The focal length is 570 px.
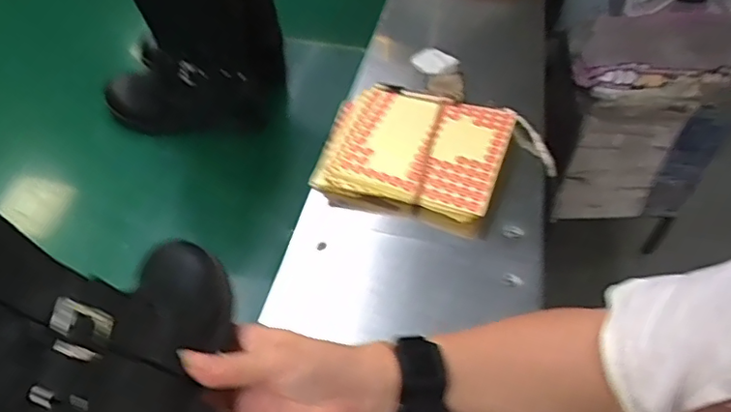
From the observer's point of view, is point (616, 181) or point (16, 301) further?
point (616, 181)

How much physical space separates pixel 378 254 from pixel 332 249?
47mm

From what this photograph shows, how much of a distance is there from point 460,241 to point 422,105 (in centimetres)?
19.5

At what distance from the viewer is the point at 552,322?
0.450 metres

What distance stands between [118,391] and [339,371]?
13.8 centimetres

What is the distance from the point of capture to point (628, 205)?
1437mm

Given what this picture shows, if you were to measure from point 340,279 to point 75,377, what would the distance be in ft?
0.932

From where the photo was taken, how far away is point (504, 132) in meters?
0.653

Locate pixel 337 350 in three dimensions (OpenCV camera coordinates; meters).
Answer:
(-0.019, 0.100, 0.393)

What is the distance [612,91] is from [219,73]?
2.811 feet

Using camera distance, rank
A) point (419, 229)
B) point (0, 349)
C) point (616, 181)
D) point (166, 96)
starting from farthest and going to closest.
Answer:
1. point (616, 181)
2. point (166, 96)
3. point (419, 229)
4. point (0, 349)

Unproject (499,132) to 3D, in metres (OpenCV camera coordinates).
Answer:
(0.154, -0.085, 0.652)

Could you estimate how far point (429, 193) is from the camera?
588 millimetres

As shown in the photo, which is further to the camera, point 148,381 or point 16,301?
point 148,381

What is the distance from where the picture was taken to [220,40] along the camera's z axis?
60.7 centimetres

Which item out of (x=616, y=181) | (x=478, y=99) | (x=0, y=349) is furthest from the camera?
(x=478, y=99)

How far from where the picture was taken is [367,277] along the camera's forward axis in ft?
1.777

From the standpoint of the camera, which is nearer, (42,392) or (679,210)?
(42,392)

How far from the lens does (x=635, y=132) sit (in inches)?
49.66

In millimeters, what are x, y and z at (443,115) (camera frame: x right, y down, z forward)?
(92, -107, 669)

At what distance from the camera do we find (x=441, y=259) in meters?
0.557

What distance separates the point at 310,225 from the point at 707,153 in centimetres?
113.7

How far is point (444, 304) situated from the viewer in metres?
0.526
